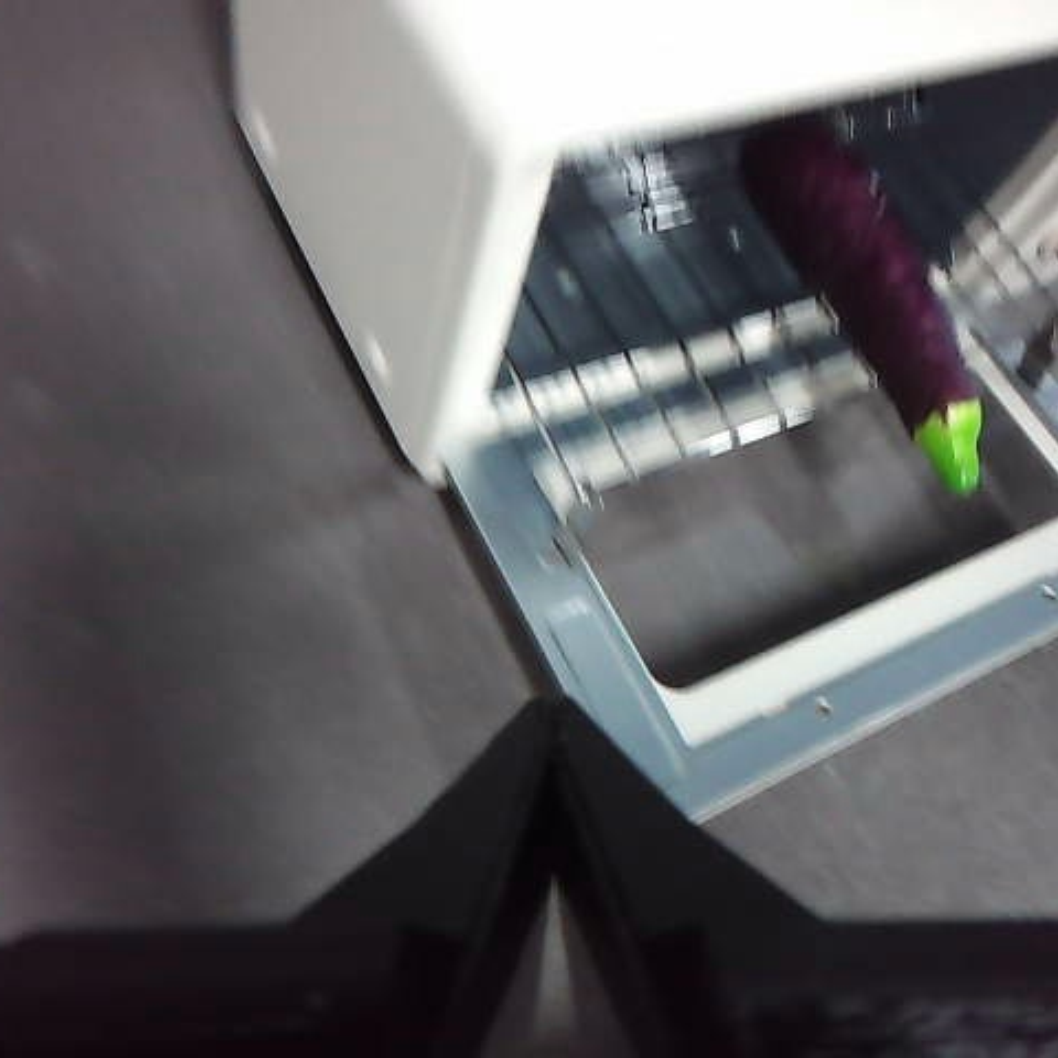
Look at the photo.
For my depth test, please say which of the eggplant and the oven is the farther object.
the eggplant

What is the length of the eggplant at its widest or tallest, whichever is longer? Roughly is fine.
about 15 cm

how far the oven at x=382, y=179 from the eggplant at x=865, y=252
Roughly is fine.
about 18 cm

